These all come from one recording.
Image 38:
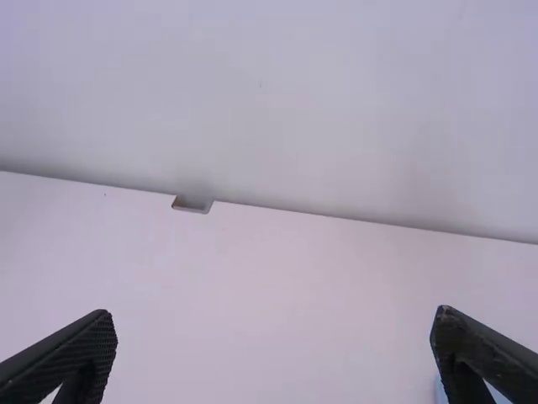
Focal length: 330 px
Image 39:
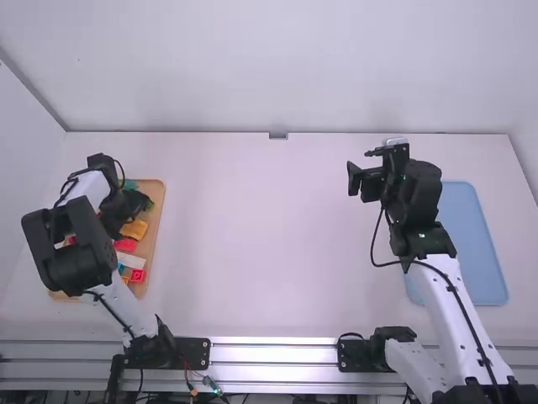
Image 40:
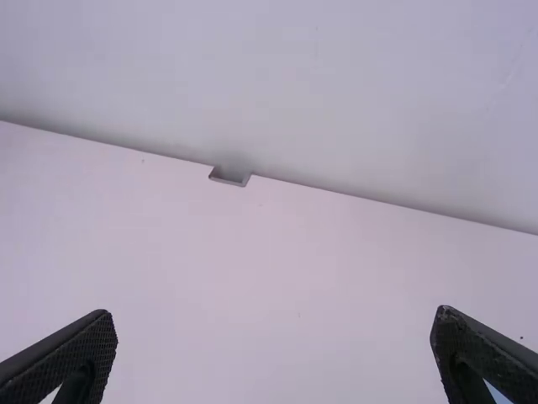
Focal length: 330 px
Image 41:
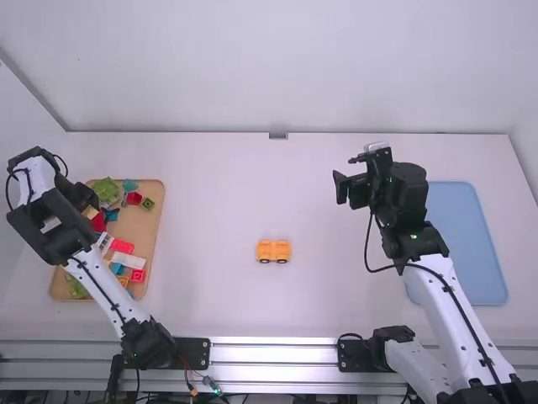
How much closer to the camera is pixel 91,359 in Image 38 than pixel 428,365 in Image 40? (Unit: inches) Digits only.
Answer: 10.4
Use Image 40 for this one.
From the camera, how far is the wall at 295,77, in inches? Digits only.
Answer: 16.4
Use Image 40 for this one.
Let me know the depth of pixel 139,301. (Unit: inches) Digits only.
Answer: 15.5
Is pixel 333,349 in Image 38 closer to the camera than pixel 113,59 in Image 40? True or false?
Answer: True.
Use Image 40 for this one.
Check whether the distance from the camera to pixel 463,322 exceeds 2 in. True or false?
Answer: True.
